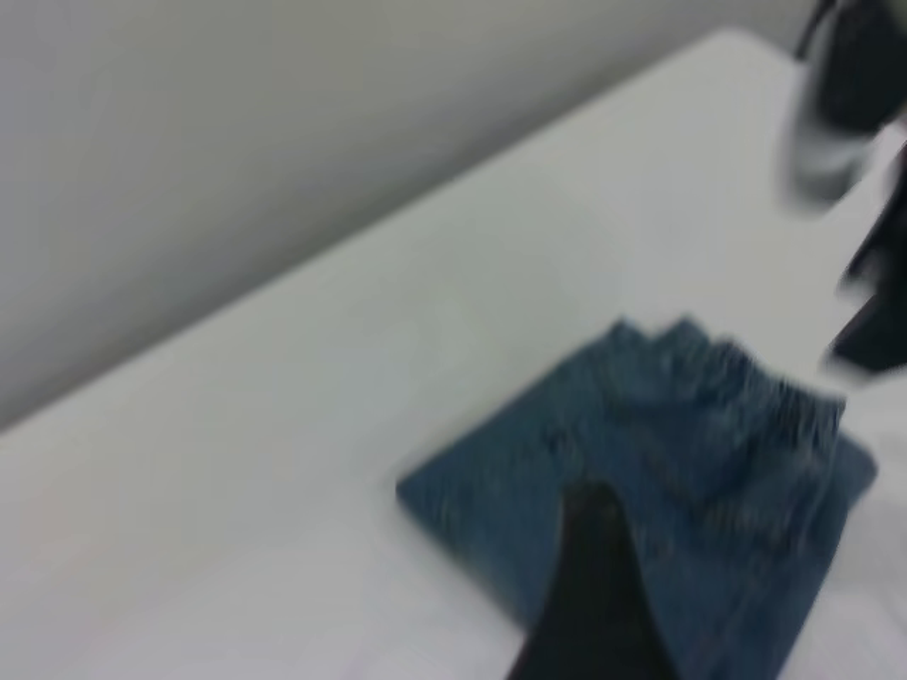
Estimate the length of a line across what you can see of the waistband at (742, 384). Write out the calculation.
Physical span ≈ 14.1 cm
Edges: (656, 340), (836, 433)
Span in the image = √((836 − 656)² + (433 − 340)²) = 203 px
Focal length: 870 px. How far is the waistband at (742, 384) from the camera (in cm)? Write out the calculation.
Distance = focal length × physical span / span in the image = 870 × 14.1 / 203 = 60.4 cm
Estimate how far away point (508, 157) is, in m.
0.837
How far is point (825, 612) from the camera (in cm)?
58.9
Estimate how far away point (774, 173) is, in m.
0.831
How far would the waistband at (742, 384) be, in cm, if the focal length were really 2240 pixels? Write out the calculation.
Distance = focal length × physical span / span in the image = 2240 × 14.1 / 203 = 155.6 cm
